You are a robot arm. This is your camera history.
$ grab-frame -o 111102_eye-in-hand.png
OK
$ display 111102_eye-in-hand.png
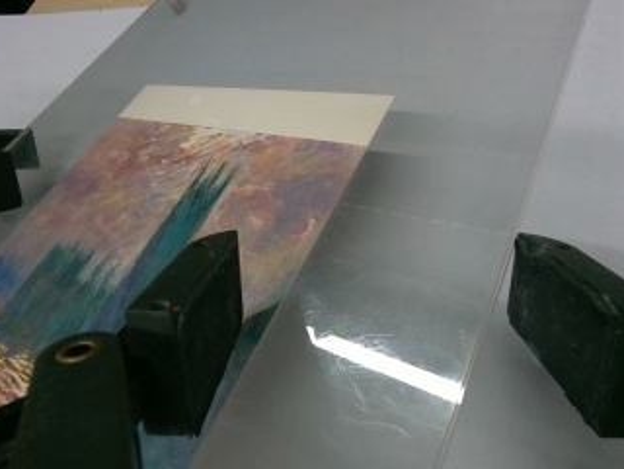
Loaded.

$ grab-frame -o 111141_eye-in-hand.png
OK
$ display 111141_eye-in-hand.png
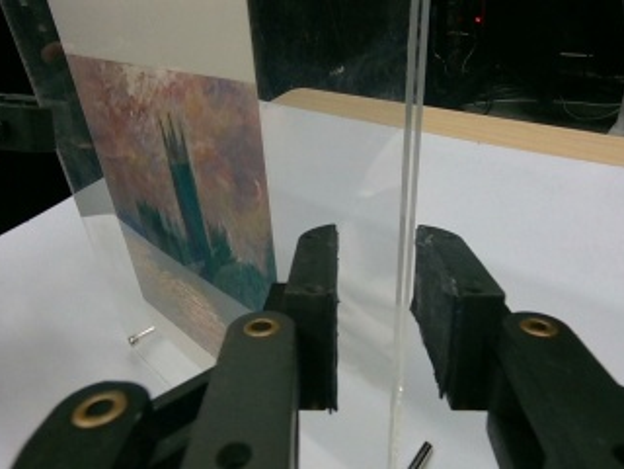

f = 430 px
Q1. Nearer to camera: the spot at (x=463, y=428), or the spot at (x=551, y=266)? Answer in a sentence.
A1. Checking the spot at (x=463, y=428) against the spot at (x=551, y=266), the one with less depth is the spot at (x=463, y=428).

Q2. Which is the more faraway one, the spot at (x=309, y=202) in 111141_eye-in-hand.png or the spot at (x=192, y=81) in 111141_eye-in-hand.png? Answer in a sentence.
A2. Of the spot at (x=309, y=202) in 111141_eye-in-hand.png and the spot at (x=192, y=81) in 111141_eye-in-hand.png, the more distant from the viewpoint is the spot at (x=192, y=81) in 111141_eye-in-hand.png.

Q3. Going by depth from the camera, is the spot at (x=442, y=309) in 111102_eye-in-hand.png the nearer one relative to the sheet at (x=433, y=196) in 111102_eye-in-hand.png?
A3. Yes

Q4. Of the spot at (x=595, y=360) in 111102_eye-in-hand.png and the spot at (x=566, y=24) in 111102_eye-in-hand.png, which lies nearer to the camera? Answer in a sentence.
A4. Of the spot at (x=595, y=360) in 111102_eye-in-hand.png and the spot at (x=566, y=24) in 111102_eye-in-hand.png, the shallower in depth is the spot at (x=595, y=360) in 111102_eye-in-hand.png.

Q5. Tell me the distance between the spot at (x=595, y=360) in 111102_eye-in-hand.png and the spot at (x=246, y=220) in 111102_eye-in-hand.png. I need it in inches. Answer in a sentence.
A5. A straight line from the spot at (x=595, y=360) in 111102_eye-in-hand.png to the spot at (x=246, y=220) in 111102_eye-in-hand.png would be 3.7 in long.

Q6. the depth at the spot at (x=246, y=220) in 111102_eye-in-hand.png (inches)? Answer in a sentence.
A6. The distance from the camera to the spot at (x=246, y=220) in 111102_eye-in-hand.png comes out to 5.1 in.

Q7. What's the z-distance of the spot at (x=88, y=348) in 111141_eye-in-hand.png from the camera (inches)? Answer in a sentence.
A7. The range from the camera to the spot at (x=88, y=348) in 111141_eye-in-hand.png is 14.0 in.

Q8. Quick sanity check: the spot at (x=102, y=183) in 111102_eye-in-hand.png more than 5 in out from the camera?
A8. Yes

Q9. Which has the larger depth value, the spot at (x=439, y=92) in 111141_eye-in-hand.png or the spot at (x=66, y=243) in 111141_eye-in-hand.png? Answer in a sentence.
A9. Checking the spot at (x=439, y=92) in 111141_eye-in-hand.png against the spot at (x=66, y=243) in 111141_eye-in-hand.png, the farther from the camera turns out to be the spot at (x=439, y=92) in 111141_eye-in-hand.png.

